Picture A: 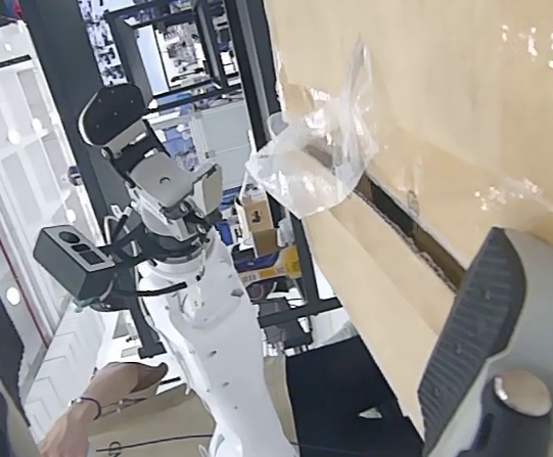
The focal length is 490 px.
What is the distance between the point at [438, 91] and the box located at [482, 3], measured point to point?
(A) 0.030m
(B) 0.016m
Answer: (A) 0.030m
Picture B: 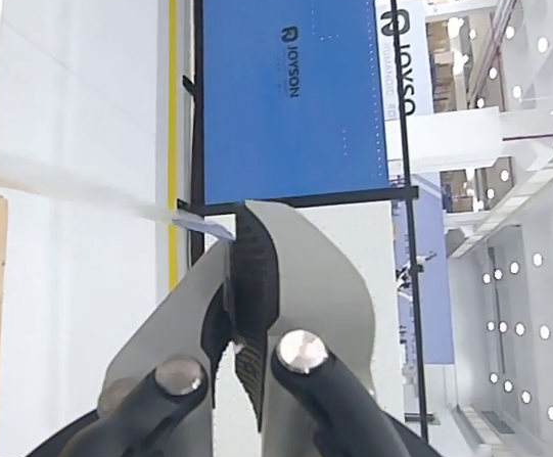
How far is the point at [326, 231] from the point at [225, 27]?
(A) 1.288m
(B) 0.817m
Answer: (A) 1.288m
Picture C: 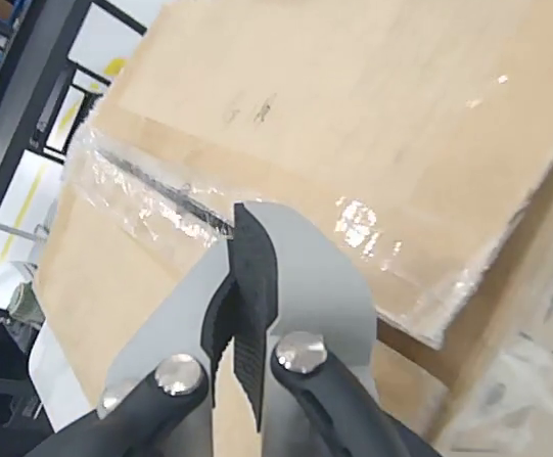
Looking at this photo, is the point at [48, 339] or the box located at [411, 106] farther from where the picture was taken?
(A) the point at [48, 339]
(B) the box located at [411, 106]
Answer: (A) the point at [48, 339]
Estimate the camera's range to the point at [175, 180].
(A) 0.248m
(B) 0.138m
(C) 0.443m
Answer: (A) 0.248m
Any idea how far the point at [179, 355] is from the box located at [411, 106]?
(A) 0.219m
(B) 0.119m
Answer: (B) 0.119m
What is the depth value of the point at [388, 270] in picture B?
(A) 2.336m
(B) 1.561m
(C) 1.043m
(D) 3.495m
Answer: (A) 2.336m
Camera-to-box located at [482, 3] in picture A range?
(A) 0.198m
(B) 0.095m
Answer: (B) 0.095m
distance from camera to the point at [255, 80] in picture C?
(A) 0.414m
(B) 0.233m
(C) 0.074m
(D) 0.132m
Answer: (B) 0.233m
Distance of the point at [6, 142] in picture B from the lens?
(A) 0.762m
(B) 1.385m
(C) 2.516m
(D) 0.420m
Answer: (B) 1.385m
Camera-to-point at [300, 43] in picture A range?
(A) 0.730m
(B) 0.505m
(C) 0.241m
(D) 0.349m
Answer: (C) 0.241m
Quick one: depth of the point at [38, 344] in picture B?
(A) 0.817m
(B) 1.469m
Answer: (B) 1.469m
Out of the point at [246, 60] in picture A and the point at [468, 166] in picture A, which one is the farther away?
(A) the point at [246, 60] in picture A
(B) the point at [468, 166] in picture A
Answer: (A) the point at [246, 60] in picture A
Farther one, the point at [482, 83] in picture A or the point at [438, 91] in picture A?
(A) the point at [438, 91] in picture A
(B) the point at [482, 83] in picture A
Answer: (A) the point at [438, 91] in picture A
